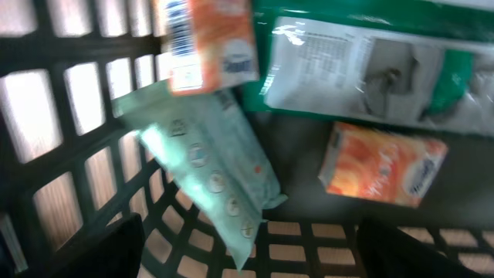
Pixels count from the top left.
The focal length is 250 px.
Which half of the photo should I crop off to remove the orange Kleenex tissue pack at pixel (381, 165), left or right?
[A] right
[B] left
[A]
Starting at the pale green wipes pack at pixel (193, 128) and applying the offset to the orange Kleenex tissue pack at pixel (381, 165) twice, on which side of the orange Kleenex tissue pack at pixel (381, 165) do you land, right or left?
[A] left
[B] right
[B]
